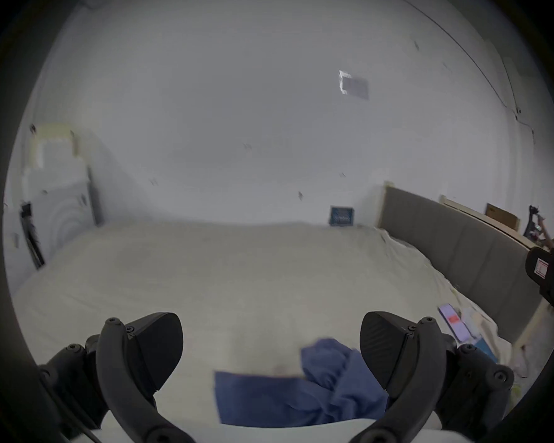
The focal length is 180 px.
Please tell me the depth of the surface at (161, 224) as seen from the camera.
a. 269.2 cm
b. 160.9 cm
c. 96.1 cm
c
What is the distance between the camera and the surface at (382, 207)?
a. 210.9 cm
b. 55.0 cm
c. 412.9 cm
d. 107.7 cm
d
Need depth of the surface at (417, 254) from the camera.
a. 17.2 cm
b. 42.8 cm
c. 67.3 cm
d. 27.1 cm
c
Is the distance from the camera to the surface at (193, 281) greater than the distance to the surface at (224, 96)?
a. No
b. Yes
a
